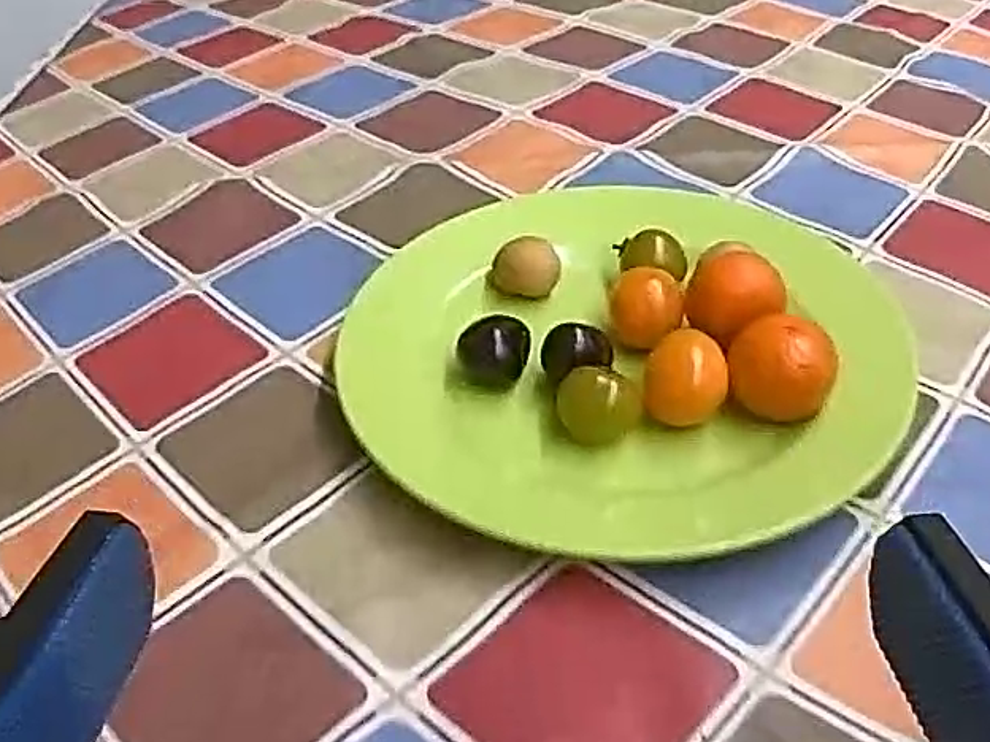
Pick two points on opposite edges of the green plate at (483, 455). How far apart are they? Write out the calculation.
Actual size ≈ 21.5 cm
Opposite edges: (333, 359), (915, 388)
Apparent size = √((915 - 333)² + (388 - 359)²) = 583 px
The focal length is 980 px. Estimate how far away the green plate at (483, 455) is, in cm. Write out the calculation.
Distance from the camera = focal length × actual size / apparent size = 980 × 21.5 / 583 = 36.1 cm
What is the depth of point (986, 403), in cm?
35.0
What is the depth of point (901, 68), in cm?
63.6
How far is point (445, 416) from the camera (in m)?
0.348
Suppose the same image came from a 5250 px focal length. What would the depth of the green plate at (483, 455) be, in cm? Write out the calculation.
Distance from the camera = focal length × actual size / apparent size = 5250 × 21.5 / 583 = 193.6 cm
